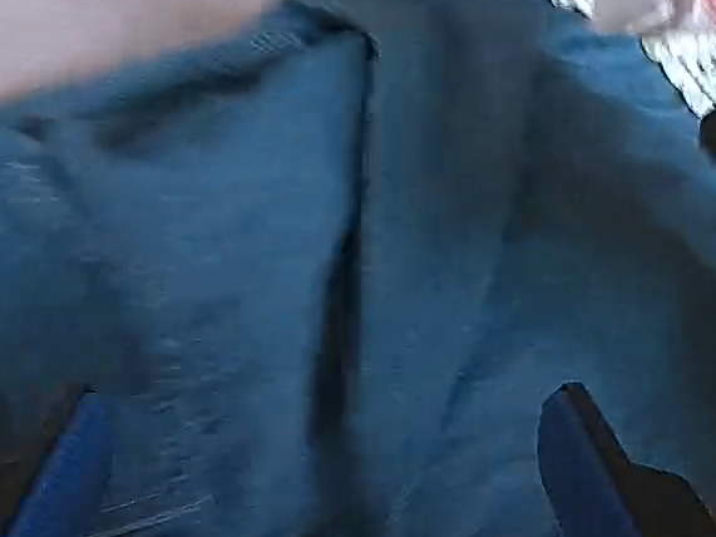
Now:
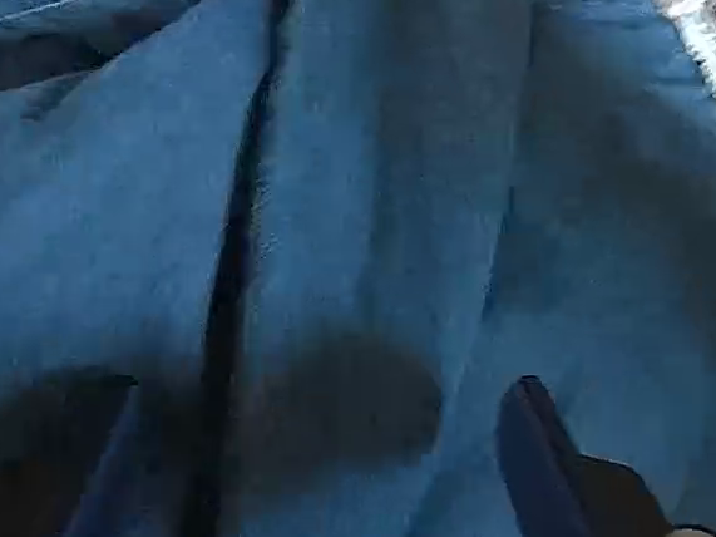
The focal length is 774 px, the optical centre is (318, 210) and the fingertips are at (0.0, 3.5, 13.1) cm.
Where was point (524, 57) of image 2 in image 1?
[537, 86]
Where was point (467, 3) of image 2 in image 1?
[495, 55]
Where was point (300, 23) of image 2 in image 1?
[385, 71]
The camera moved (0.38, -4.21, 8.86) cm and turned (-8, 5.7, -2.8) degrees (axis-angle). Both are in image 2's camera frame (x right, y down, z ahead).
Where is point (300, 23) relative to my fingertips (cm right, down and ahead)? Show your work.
Match in image 1: (385, 71)
Lens distortion: small
Without the rotation = (385, 71) rotated by (8, -5.7, 2.8) degrees = (318, -42)
Disparity in y = -42 - 23 = -65 px
Pixels from centre = -42 - 210 = -252 px
Depth = (focal length · move down - pixels from centre · move ahead) / disparity = (774 · (-4.21) - (-252) · 8.86) / (-65) = (-3258.54 - (-2232.72)) / (-65) = -1025.82 / (-65) = 15.8 cm
Right of the camera = (x - centre x) · depth / focal length = (300 - 318) · 15.8 / 774 = -0.4 cm
Down from the camera = (y - centre y) · depth / focal length = (23 - 210) · 15.8 / 774 = -3.8 cm
Offset = (right, down, depth) - fingertips = (-0.4, -3.8, 15.8) - (0.0, 3.5, 13.1) = (-0.4, -7.3, 2.7) cm
Between the fingers? no
